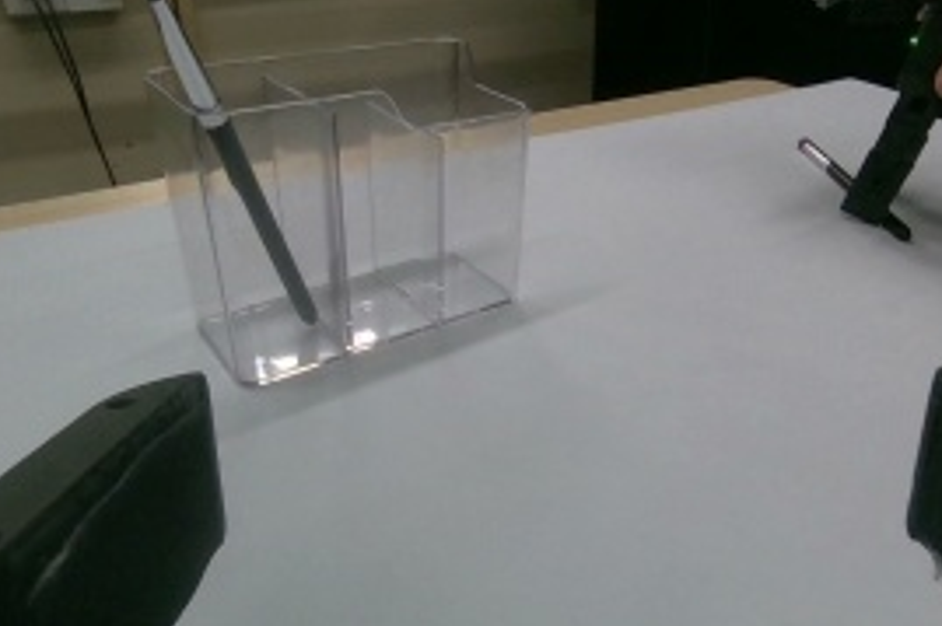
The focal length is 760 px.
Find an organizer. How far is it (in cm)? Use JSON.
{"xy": [383, 141], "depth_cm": 25.9}
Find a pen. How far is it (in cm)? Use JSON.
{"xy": [176, 47], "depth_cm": 20.8}
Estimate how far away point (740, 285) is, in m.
0.36
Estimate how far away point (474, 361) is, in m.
0.30
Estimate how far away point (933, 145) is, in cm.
54.2
